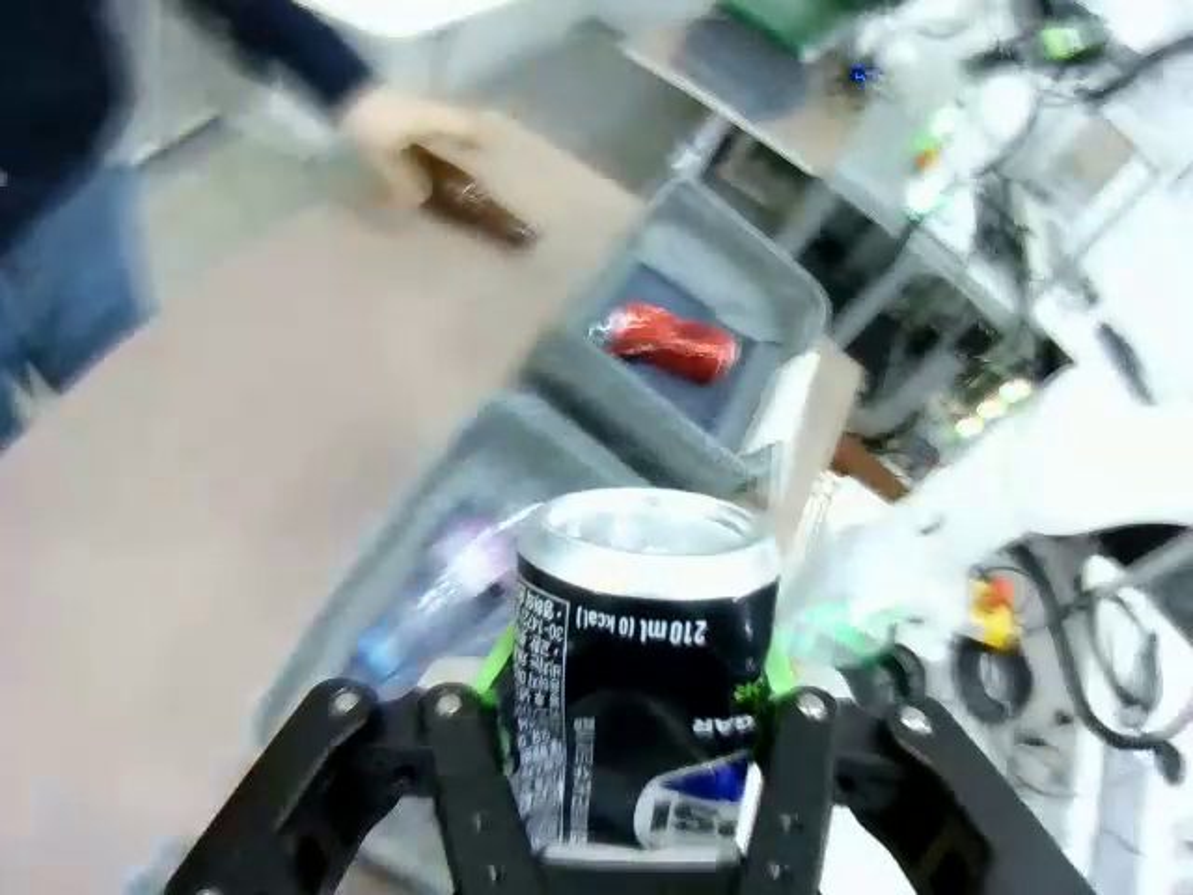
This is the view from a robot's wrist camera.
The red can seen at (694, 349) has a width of 0.053 metres.
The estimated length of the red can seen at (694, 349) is 0.130 metres.
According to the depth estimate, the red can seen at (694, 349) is 0.635 metres from the camera.
